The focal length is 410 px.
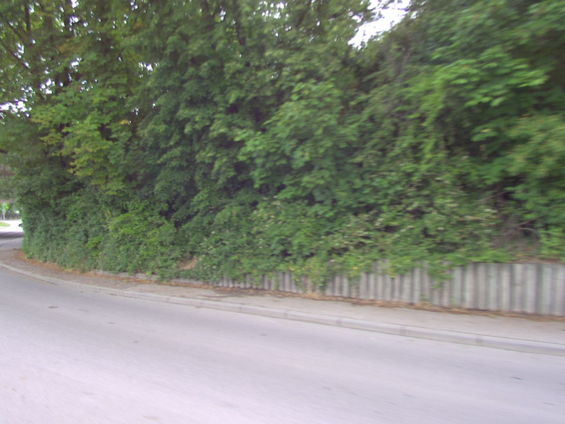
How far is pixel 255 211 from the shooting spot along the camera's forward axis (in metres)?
9.63

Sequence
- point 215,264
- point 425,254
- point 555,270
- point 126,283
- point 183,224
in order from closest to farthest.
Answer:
point 555,270
point 425,254
point 215,264
point 126,283
point 183,224

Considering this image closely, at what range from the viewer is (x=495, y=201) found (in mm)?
7948

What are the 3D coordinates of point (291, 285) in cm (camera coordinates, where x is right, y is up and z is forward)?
(18, -154, 893)

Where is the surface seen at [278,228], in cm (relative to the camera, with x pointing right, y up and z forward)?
(-11, -35, 912)

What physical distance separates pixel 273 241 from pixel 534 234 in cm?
490

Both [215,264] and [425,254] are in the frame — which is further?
[215,264]

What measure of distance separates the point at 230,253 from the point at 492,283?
17.7ft

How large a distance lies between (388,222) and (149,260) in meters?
6.61

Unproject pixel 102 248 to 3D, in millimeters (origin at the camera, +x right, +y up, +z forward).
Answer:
(-5657, -1122, 12359)

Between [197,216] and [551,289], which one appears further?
[197,216]

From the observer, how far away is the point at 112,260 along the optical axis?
11726 millimetres

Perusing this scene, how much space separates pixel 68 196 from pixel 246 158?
9.11 metres

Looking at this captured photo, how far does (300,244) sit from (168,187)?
417 centimetres

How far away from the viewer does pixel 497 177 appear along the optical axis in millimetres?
7310

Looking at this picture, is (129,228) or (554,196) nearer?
(554,196)

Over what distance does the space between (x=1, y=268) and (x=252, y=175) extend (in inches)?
536

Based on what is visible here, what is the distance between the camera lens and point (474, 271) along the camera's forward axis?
7.23m

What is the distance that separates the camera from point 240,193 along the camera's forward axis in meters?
10.3

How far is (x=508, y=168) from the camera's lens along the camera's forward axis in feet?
22.9

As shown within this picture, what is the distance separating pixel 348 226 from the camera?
8449mm

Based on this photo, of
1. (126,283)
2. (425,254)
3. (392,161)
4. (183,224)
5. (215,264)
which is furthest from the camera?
(183,224)

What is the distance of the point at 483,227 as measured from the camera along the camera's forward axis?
7409 mm
